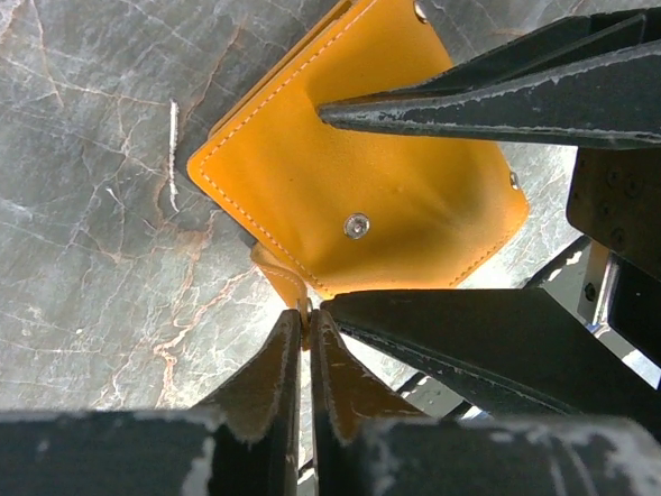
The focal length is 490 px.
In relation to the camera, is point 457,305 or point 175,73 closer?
point 175,73

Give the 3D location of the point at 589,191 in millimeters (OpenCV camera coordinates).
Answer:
(77, -17, 147)

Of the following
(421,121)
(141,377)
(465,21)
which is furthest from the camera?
(141,377)

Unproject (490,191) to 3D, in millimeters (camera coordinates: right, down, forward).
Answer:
(56, -20, 173)

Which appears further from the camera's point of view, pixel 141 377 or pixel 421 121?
pixel 141 377

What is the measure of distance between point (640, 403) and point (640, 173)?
5.7 cm

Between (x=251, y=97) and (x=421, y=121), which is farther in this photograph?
(x=251, y=97)

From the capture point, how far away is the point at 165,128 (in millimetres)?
138

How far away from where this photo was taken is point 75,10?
11.6 cm

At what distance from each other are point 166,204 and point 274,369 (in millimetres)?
77

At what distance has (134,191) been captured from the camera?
0.469 feet

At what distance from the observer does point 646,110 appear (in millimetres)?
86

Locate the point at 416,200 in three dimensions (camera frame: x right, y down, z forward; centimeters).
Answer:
(2.8, -1.6, 16.3)

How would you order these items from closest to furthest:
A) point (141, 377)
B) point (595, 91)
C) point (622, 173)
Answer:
point (595, 91), point (622, 173), point (141, 377)

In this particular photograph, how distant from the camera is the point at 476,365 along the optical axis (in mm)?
125

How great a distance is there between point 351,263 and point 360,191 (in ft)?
0.081

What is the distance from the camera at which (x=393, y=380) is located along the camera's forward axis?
0.237 m

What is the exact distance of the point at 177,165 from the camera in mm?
145

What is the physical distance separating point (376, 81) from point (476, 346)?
79mm

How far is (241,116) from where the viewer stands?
0.132 meters

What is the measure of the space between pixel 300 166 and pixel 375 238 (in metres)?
0.037

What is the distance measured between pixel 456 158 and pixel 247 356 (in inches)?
4.29

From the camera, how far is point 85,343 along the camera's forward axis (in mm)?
162
